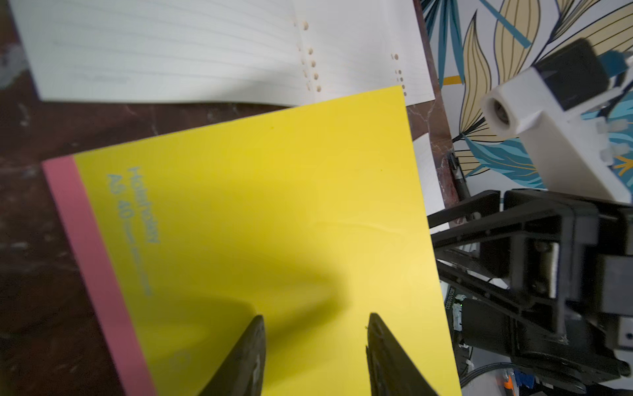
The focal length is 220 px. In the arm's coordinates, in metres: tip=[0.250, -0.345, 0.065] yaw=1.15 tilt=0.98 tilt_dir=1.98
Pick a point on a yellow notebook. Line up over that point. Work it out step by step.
Yellow notebook: at (223, 223)
Where the gripper would land: (308, 319)
Error right in the picture ≈ -0.036 m
Error up in the picture ≈ 0.039 m
Picture right, in the arm's axes = (cos(yaw), sin(yaw)) = (cos(1.15), sin(1.15)) = (0.408, 0.913)
Picture up, in the arm's axes = (-sin(yaw), cos(yaw)) = (-0.913, 0.408)
Move = error right × picture right + error up × picture up = -0.036 × (0.408, 0.913) + 0.039 × (-0.913, 0.408) = (-0.050, -0.017) m
Target = tip + move = (0.250, -0.345) + (-0.050, -0.017) = (0.200, -0.362) m
Length of the move = √((-0.050)² + (-0.017)²) = 0.053 m
Already lined up (within 0.02 m)? 0.053 ≥ 0.02, so no
